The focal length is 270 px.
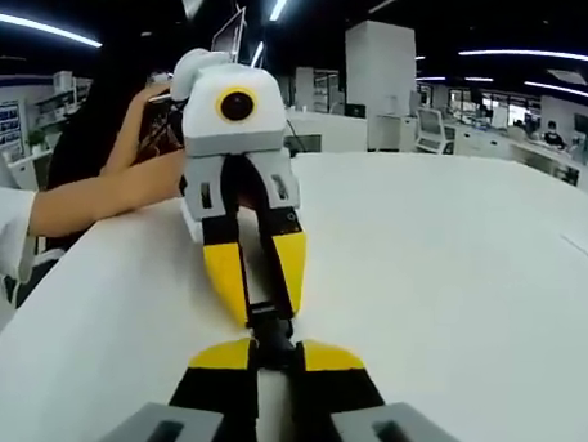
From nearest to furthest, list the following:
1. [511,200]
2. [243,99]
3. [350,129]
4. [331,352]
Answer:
[331,352] → [243,99] → [511,200] → [350,129]

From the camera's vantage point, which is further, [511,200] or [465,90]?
[465,90]

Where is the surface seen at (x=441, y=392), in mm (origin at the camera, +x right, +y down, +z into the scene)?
(74, 84, 99)

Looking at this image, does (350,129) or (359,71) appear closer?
(350,129)

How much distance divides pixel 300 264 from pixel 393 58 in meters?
5.090

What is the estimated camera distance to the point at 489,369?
0.105m

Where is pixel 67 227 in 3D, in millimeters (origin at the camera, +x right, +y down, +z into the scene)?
(-299, 7, 266)

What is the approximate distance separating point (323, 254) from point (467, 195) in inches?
12.75

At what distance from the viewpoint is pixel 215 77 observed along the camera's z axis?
149 mm

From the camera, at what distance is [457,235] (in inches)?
10.12

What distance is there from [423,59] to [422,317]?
6.596m

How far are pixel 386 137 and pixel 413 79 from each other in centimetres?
130.6

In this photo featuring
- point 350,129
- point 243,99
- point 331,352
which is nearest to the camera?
point 331,352

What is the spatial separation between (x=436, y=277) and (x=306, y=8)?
5.165m

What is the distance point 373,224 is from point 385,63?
15.973ft

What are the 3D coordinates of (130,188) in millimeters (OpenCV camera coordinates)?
(-194, -39, 279)

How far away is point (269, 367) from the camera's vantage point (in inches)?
4.61

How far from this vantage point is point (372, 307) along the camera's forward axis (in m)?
0.162

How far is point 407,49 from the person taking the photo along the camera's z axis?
12.798 feet

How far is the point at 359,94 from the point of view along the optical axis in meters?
4.508

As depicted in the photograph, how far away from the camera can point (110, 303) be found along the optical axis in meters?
0.150

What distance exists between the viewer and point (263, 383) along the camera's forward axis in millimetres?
110

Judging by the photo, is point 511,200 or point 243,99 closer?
point 243,99
